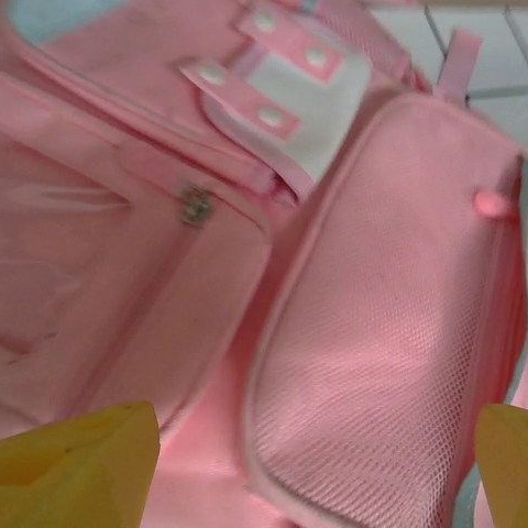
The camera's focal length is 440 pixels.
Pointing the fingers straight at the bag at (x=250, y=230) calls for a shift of 1.0 inches left and 0.3 inches up.
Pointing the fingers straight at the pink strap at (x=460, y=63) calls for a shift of 5.3 inches right and 2.5 inches up.
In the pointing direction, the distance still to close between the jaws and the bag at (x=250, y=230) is 3.6 inches.
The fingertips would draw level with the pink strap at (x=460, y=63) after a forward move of 14.5 inches.
